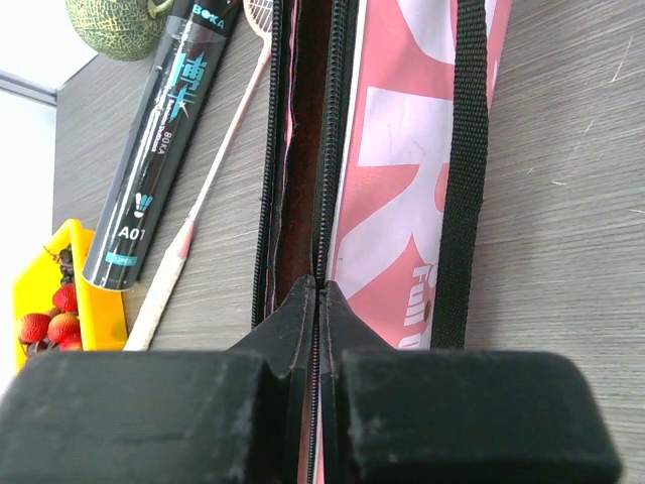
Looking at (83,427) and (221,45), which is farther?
(221,45)

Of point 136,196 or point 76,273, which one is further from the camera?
point 76,273

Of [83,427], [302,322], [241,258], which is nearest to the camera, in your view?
[83,427]

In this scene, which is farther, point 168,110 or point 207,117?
point 207,117

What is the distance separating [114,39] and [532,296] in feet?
1.774

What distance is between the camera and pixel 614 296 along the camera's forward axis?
0.763 feet

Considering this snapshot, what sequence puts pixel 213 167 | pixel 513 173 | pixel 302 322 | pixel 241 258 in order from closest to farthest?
pixel 302 322 → pixel 513 173 → pixel 241 258 → pixel 213 167

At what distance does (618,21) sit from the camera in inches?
9.60

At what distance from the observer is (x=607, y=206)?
0.782 ft

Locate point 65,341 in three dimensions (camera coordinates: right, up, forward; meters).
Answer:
(-0.346, -0.133, 0.521)

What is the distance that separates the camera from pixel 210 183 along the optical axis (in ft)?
1.522

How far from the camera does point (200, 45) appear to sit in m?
0.432

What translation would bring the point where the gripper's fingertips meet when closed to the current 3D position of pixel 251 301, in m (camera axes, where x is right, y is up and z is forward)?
(-0.073, -0.045, 0.261)

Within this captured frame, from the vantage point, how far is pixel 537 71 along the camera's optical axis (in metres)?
0.268

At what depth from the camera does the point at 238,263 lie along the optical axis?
426 millimetres

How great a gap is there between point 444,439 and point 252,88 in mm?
453

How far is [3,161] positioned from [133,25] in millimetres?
480

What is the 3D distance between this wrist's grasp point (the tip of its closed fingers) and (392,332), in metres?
0.065

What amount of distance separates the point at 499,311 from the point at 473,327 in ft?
0.070

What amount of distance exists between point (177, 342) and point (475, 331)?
35.2 cm

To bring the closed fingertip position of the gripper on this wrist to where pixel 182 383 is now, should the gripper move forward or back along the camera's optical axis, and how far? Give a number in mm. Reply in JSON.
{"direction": "back", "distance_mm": 116}

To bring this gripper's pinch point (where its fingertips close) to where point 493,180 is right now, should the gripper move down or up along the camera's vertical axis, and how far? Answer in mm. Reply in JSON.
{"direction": "up", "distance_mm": 61}

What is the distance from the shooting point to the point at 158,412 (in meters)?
0.031

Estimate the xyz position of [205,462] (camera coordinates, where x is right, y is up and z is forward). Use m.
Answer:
(-0.011, -0.020, 0.035)

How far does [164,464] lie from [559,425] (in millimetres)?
31

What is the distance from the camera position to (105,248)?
0.484 metres

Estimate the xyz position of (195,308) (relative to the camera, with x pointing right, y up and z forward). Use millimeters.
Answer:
(-152, -78, 463)
